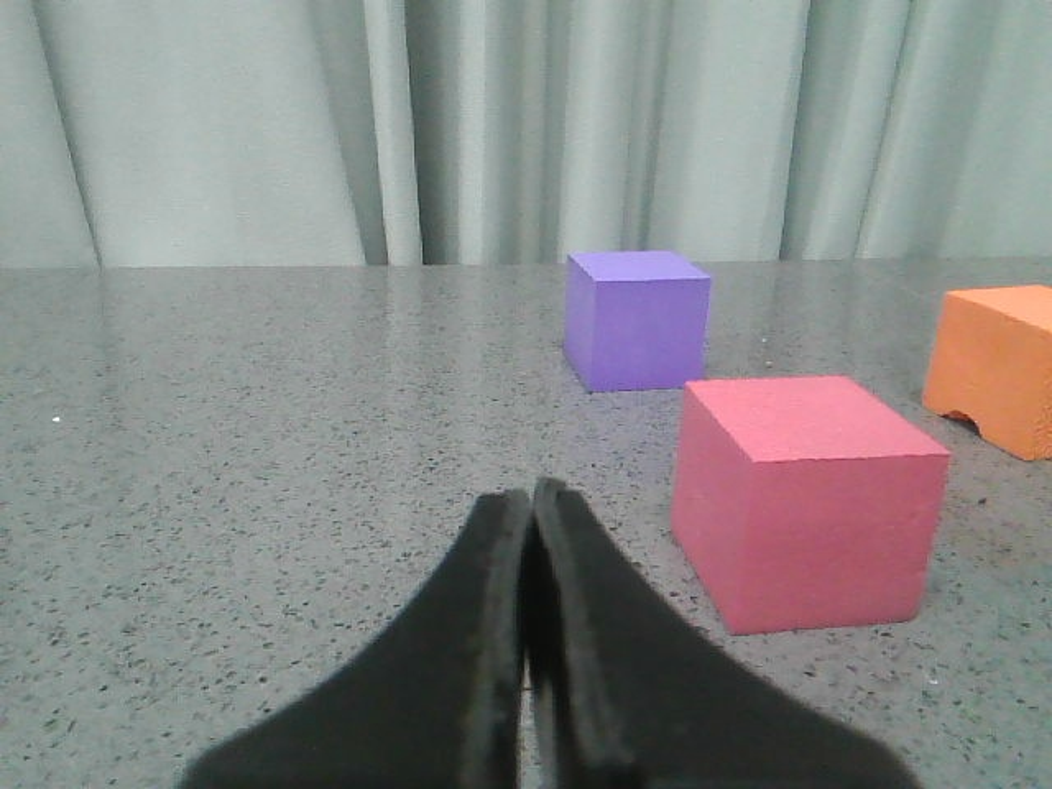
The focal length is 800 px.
Operator: Which direction, as seen by the camera, would carry the pink-red block at pixel x=809, y=492 away from the orange block at pixel x=992, y=357 rather than toward it: left or right?
Robot: left
Operator: Reading the picture downward from its upper edge, which comes last, the orange block at pixel x=992, y=357 or the pink-red block at pixel x=809, y=492?
Robot: the pink-red block
Operator: Should the camera swing right or left to bring the orange block at pixel x=992, y=357 toward the centre of the view?
Robot: right
Operator: If the purple cube at pixel x=636, y=304 rolls and bumps the pink-red block at pixel x=809, y=492, does the pink-red block at pixel x=809, y=492 get pushed right or left as the camera sees it?
Robot: right
Operator: With one ping from a sonar on the camera, would it pick up the echo off the pink-red block at pixel x=809, y=492 after the one off the purple cube at pixel x=636, y=304?
Robot: no
Operator: If the pink-red block at pixel x=809, y=492 were picked up and set down right beside the purple cube at pixel x=636, y=304, would it have moved mostly away from the camera or toward the camera?
Robot: away from the camera
